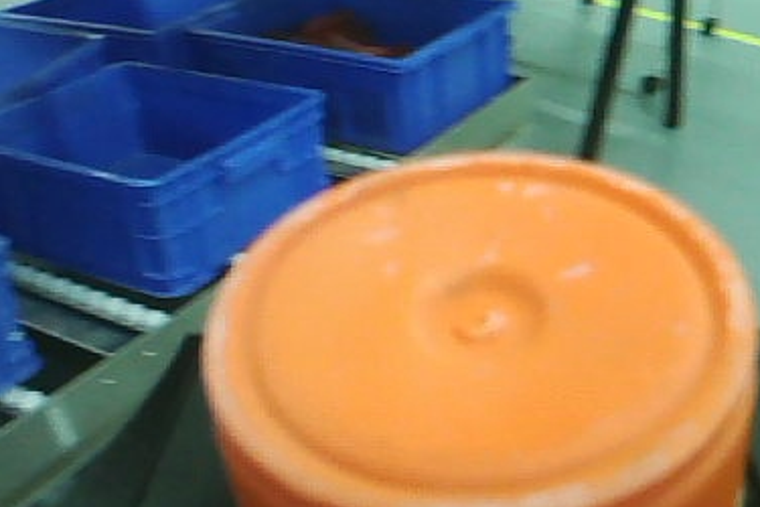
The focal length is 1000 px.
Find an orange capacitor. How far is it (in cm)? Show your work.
Position in the image: (481, 364)
Edge pixels: (209, 398), (756, 398)
Apparent size = 756 - 209 = 547 px
Physical size ≈ 4.9 cm
Distance from the camera = focal length * physical size / apparent size = 1000 * 4.9 / 547 = 9.0 cm
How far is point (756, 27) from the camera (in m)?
3.803
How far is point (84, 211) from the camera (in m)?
1.164
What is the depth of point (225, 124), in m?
1.398
